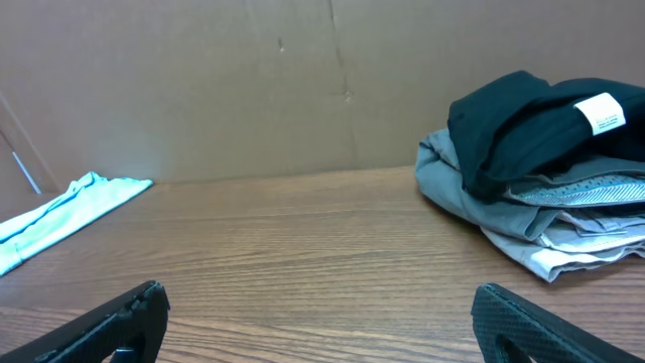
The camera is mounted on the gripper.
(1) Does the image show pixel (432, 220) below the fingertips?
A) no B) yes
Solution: A
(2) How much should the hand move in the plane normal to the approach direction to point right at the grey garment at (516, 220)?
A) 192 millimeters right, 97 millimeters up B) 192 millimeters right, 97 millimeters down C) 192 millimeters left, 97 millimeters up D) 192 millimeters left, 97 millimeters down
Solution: B
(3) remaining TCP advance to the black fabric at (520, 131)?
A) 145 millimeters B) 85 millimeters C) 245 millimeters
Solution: C
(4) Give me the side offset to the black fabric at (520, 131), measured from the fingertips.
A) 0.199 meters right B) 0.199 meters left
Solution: A
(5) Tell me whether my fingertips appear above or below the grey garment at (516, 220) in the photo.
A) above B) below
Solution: B
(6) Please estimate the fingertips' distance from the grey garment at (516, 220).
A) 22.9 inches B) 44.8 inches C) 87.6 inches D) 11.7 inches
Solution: D
